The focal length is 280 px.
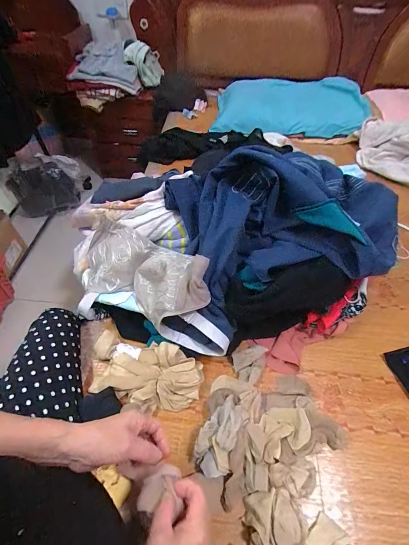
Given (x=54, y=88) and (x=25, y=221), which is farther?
(x=25, y=221)

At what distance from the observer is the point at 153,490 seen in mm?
363

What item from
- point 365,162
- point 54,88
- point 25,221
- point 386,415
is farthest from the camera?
point 25,221

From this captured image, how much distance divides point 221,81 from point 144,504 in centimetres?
180.1

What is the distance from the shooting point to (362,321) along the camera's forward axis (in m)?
0.689

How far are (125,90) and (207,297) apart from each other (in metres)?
1.326

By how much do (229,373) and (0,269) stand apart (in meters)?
0.925

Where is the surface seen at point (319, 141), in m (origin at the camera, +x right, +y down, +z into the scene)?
(0.508, -0.578, 1.246)

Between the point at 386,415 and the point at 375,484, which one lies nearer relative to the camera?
the point at 375,484

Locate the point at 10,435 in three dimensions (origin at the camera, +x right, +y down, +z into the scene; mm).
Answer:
(-222, 187, 324)

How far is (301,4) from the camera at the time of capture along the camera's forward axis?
1.311 meters

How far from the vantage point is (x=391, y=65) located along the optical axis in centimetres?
138.8

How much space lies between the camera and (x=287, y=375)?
1.967 ft

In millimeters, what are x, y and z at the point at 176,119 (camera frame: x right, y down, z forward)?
(-135, -731, 1345)

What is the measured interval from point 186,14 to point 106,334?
1.566m

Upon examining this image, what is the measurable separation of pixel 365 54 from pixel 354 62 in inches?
1.98

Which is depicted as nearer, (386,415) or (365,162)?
(386,415)

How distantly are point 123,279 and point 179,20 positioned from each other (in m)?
1.416

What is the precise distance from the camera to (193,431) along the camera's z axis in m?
0.535

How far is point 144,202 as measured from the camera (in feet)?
2.041

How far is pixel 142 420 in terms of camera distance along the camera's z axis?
383 millimetres

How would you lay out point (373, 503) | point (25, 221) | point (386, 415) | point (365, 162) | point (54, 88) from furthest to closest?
point (25, 221) > point (54, 88) > point (365, 162) > point (386, 415) > point (373, 503)

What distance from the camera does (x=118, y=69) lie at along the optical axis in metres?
1.268
